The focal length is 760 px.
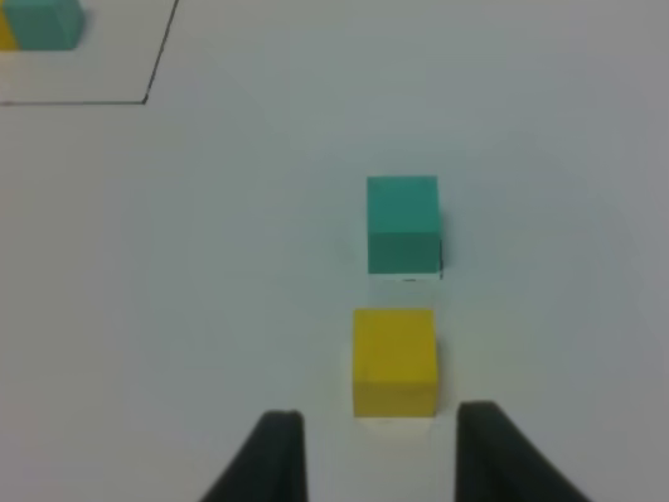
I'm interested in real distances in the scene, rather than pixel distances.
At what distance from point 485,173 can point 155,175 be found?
21.5cm

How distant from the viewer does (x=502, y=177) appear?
19.20 inches

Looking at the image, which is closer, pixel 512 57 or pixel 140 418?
pixel 140 418

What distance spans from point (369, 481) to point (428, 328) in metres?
0.079

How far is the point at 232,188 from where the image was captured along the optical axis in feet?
1.609

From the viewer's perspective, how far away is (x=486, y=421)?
0.108 m

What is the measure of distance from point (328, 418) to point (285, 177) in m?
0.173

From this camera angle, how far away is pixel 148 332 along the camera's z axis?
16.68 inches

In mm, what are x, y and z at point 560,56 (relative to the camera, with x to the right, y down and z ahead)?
(166, -143, 561)

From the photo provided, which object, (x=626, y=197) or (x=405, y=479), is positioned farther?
(x=626, y=197)

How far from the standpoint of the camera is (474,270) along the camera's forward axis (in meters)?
0.443

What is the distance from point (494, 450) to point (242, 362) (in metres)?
0.322

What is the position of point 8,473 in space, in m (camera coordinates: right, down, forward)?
(-0.159, 0.109, 0.376)

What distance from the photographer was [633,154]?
49.6cm

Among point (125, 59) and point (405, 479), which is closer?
point (405, 479)

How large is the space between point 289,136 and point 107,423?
8.89 inches

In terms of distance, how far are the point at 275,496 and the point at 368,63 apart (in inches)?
19.82

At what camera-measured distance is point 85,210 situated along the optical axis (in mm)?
483

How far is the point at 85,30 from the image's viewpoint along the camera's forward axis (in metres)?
0.597

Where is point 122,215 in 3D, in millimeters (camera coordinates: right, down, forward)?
(-133, -22, 479)

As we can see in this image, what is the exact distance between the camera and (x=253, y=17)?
0.604 meters
